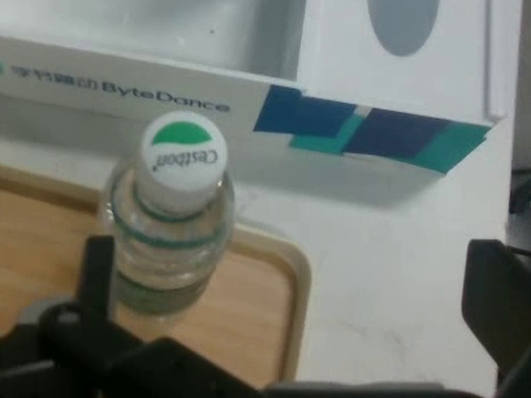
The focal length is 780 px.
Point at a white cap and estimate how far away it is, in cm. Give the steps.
Pixel: (184, 154)
Opposite edges: (165, 209), (197, 114)
Apparent span = sqrt((197 - 165)^2 + (209 - 114)^2) = 100 px
Physical span: about 3.7 cm
Distance = focal length * physical span / apparent span = 780 * 3.7 / 100 = 28.9 cm
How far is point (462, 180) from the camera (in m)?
0.48
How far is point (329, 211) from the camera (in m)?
0.47
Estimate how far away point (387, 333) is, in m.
0.45
